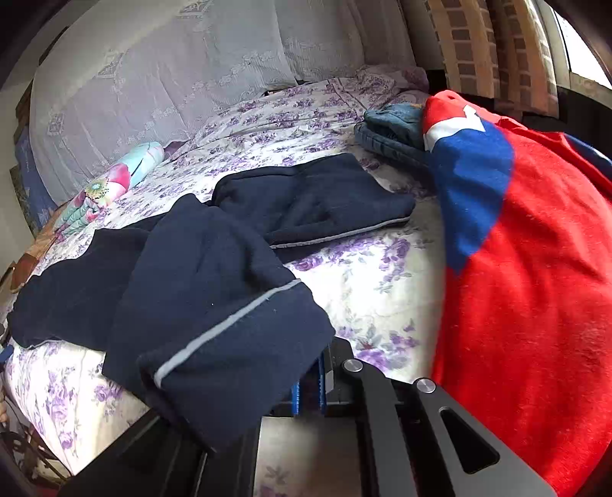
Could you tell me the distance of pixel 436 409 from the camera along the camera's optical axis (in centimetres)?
5.2

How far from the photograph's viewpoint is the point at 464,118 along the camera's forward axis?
0.529ft

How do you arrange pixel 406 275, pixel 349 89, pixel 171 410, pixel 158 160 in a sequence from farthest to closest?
pixel 158 160 > pixel 349 89 > pixel 406 275 > pixel 171 410

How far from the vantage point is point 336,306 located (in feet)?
0.406

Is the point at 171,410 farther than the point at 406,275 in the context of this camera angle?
No

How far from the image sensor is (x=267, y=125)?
1.905 ft

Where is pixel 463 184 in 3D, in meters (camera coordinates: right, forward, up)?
(0.096, 0.118, 0.047)

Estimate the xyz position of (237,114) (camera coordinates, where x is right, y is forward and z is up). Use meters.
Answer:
(-0.226, 0.629, 0.470)

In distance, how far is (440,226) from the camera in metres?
0.148

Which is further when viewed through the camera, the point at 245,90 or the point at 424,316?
the point at 245,90

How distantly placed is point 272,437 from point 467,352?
8.6 centimetres

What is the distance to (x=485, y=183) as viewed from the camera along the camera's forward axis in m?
0.104

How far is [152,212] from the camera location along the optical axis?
1.119 feet

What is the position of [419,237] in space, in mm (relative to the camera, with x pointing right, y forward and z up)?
(75, 146, 15)

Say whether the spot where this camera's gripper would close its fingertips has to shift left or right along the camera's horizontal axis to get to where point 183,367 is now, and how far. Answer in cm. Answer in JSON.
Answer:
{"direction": "left", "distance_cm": 3.3}

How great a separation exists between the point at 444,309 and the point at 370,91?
0.694 metres

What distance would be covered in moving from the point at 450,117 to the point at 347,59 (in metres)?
0.661

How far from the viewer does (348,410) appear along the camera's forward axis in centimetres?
6.4

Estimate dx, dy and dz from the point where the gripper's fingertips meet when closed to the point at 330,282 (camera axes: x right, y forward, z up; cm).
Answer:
(1.2, 0.9, 2.4)

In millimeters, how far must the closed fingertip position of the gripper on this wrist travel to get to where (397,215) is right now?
92

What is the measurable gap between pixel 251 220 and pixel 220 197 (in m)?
0.061

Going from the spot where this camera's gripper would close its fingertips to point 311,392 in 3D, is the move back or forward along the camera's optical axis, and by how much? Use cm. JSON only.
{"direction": "back", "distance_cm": 4.2}

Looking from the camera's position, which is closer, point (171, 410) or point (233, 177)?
point (171, 410)

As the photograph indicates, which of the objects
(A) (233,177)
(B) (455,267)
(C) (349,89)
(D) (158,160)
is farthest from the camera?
(D) (158,160)

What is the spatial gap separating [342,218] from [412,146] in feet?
0.431

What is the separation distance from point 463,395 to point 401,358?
3.3 cm

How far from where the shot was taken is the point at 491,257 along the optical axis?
0.086 meters
